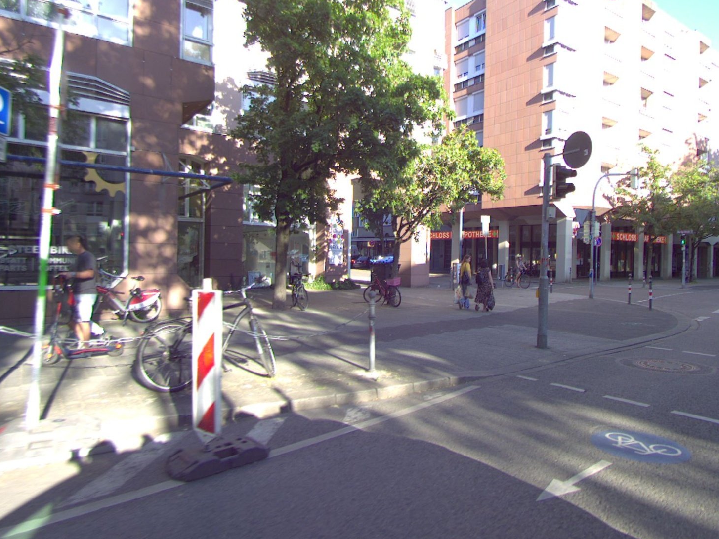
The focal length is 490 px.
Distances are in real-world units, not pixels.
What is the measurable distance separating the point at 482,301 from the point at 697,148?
36.6 meters

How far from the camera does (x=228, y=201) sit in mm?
19049

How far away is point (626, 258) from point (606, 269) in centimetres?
884

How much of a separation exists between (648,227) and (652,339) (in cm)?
2756

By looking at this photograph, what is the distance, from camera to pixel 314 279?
22.1 meters

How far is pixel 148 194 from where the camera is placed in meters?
11.2

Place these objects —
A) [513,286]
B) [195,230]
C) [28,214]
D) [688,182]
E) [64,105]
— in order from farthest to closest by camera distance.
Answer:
[688,182]
[513,286]
[195,230]
[28,214]
[64,105]

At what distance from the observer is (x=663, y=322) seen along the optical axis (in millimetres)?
11785

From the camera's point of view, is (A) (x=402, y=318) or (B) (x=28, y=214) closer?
(B) (x=28, y=214)

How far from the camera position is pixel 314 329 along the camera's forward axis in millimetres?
10303

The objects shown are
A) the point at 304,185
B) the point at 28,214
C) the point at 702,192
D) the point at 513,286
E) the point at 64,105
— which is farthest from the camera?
the point at 702,192

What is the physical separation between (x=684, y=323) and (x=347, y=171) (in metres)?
9.16

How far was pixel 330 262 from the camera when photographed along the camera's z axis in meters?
21.7

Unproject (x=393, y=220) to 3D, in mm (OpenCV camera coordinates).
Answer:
(1107, -1561, 16163)

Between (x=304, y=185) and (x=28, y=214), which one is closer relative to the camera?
(x=28, y=214)

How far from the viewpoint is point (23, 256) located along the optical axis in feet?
33.0

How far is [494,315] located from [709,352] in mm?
5580

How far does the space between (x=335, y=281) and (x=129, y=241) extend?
11.5 metres

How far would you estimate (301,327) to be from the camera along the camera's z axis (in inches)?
419

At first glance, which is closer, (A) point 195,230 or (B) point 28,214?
(B) point 28,214

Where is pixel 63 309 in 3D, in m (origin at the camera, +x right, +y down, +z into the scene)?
(-4.05, 0.52, 6.85)

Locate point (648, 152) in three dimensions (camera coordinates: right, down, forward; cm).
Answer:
(2126, -826, 3537)

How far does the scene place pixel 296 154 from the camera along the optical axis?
1247 cm
